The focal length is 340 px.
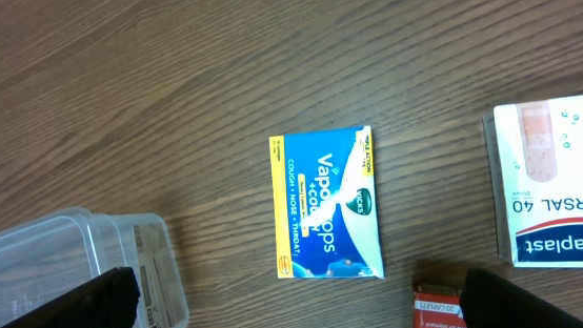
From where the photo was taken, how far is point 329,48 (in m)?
0.296

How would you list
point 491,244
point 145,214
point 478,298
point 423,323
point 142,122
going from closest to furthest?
point 478,298 < point 423,323 < point 491,244 < point 145,214 < point 142,122

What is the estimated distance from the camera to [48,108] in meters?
0.378

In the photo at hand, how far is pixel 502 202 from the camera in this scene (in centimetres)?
23.0

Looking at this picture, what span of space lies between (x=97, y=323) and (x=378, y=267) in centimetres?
20.6

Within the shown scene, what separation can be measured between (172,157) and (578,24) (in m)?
0.352

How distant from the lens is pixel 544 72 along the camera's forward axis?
0.251 metres

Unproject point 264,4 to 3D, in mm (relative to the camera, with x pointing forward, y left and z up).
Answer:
(315, 25, 148)

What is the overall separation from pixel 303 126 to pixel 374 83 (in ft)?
0.228

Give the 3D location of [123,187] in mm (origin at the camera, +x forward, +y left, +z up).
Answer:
(345, 170, -24)

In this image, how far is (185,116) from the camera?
33.1cm

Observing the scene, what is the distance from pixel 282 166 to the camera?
271mm

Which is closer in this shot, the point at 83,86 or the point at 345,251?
the point at 345,251

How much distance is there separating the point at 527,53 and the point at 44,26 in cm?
48.5

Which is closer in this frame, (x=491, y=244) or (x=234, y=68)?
(x=491, y=244)

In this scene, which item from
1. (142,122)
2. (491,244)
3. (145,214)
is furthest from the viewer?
(142,122)

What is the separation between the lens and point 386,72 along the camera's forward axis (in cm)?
28.2

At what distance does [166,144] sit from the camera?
1.097ft

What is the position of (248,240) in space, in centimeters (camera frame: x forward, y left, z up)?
(30.6, 3.8, -6.8)

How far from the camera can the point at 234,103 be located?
318mm

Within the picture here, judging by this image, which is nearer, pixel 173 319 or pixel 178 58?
pixel 173 319

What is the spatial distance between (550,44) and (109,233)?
34.8 cm

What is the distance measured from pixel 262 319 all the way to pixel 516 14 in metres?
0.323
